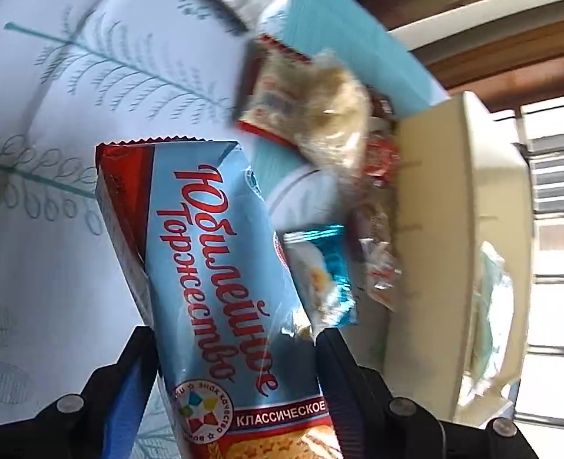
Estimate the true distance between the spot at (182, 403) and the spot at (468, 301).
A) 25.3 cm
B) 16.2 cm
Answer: A
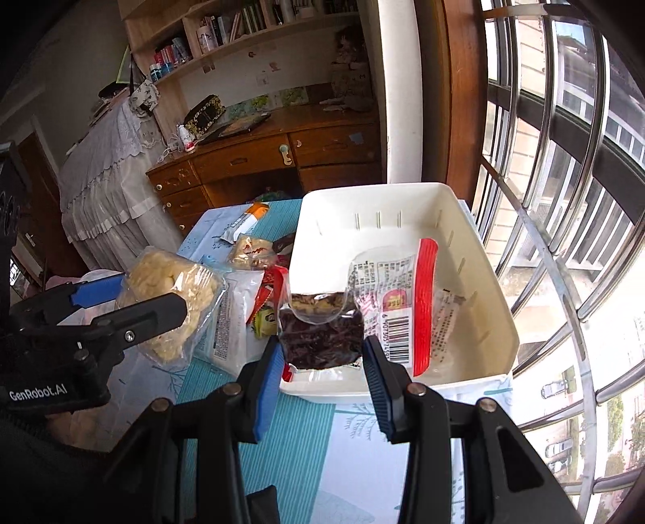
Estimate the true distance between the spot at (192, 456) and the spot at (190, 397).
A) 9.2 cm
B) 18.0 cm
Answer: A
